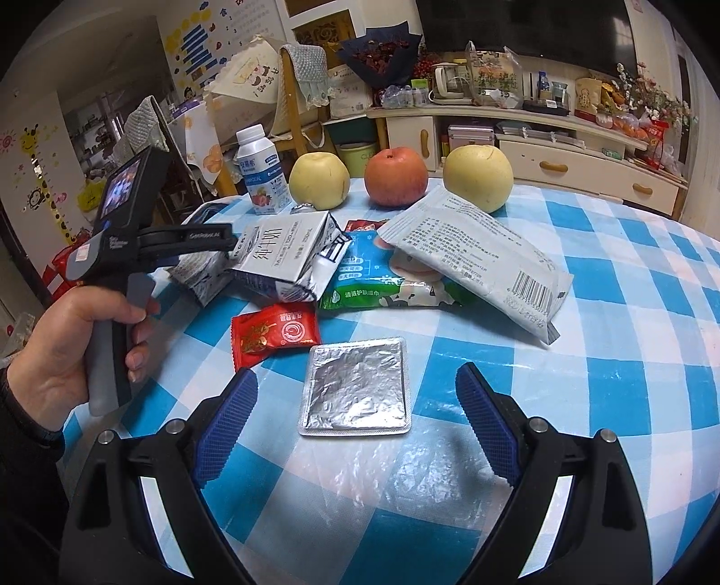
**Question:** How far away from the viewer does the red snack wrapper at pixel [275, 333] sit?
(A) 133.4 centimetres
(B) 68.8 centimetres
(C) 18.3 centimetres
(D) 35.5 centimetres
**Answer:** C

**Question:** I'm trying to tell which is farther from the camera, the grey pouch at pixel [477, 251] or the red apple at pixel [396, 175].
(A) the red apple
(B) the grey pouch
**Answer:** A

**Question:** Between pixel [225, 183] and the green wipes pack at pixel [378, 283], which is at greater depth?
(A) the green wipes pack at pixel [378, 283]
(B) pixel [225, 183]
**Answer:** B

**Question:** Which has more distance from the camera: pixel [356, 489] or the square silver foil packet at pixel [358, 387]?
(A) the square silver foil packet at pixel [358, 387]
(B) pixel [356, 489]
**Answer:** A

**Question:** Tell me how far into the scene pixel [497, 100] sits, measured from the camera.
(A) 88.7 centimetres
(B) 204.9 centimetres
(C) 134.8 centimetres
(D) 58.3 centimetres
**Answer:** A

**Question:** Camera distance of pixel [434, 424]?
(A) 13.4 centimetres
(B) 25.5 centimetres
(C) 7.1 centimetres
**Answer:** A

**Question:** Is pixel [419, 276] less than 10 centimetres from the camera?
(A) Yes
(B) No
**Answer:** B

